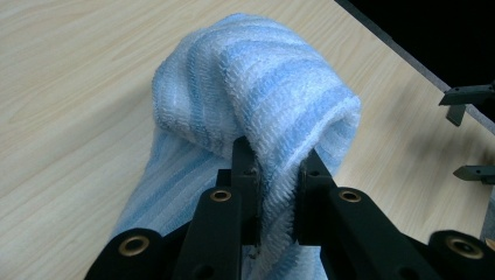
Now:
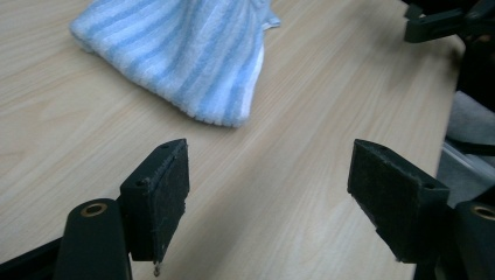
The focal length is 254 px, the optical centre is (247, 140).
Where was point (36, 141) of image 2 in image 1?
out of view
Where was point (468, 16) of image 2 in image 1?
out of view
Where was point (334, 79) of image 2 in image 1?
hidden
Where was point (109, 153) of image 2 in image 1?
out of view
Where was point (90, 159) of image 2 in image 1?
out of view
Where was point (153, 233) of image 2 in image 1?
on the gripper
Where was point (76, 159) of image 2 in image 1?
out of view
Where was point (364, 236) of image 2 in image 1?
out of view
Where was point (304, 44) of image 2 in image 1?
[349, 171]
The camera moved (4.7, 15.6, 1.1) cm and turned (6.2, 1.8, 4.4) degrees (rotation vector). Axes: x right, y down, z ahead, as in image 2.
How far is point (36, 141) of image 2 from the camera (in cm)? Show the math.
Match in image 1: out of view, so can't triangulate
Depth by eye ≈ 15.0 cm
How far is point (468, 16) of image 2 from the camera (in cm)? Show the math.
Match in image 1: out of view, so can't triangulate
Depth by eye ≈ 21.8 cm
